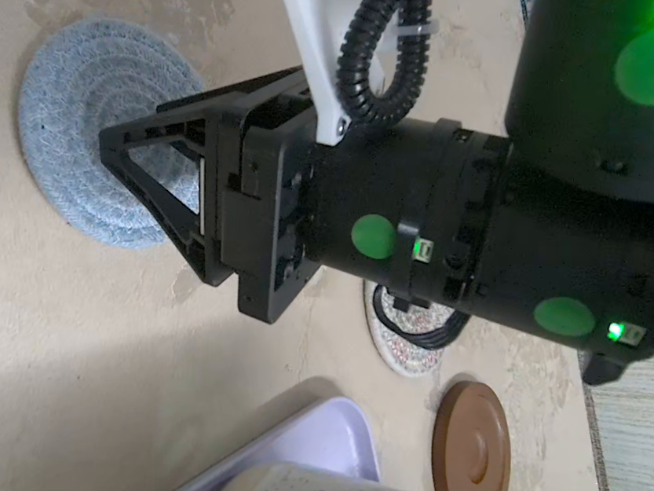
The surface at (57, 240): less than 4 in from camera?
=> No
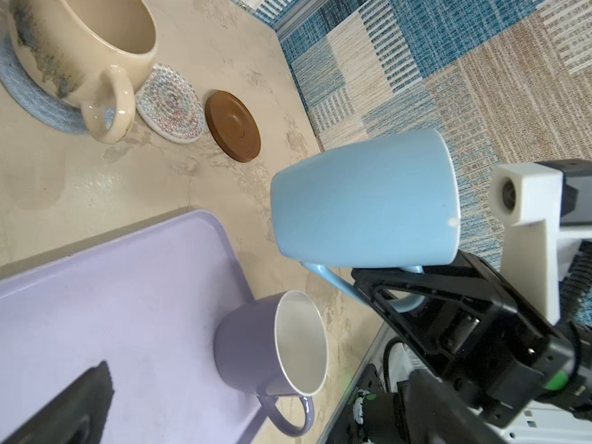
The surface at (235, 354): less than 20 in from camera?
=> Yes
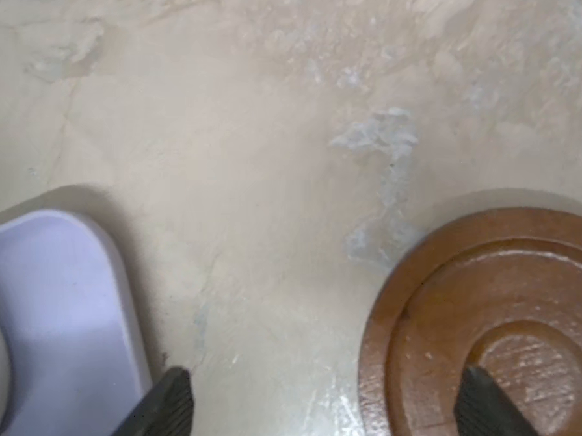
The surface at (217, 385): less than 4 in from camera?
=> No
